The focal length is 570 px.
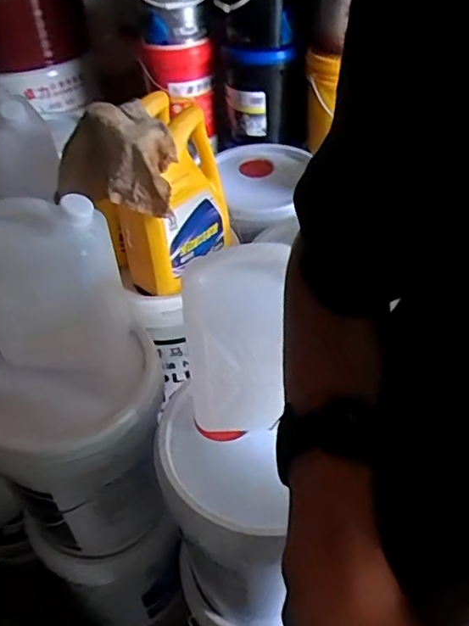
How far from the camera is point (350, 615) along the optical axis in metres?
0.24

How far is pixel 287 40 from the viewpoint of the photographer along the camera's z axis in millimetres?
2151

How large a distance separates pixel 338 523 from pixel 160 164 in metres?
0.73

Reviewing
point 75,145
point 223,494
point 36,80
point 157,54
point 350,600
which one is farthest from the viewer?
point 36,80

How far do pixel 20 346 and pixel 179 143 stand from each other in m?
0.43

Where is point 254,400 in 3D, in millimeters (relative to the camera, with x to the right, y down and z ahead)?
(26, 117, 762)

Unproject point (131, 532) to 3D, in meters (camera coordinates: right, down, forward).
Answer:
(-0.192, 0.405, 1.049)

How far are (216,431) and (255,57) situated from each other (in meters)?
1.71

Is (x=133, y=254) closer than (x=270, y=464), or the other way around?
(x=270, y=464)

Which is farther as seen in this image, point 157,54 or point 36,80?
point 36,80

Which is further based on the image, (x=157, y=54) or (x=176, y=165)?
(x=157, y=54)

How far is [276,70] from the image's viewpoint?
7.135 feet

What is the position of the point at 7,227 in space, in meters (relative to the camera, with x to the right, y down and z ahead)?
(-0.321, -0.120, 0.785)

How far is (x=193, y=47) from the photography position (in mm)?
2176

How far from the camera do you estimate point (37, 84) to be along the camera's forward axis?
2.56 meters

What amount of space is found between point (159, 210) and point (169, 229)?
4.6 centimetres

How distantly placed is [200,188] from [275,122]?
1394 mm

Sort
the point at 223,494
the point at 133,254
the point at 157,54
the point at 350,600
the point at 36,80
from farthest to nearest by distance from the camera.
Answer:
the point at 36,80 → the point at 157,54 → the point at 133,254 → the point at 223,494 → the point at 350,600

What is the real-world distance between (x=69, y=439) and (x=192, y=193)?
450 millimetres

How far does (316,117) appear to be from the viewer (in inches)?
91.79

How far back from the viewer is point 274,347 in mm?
714

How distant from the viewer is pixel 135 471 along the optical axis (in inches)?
37.92

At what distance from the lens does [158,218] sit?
35.78 inches
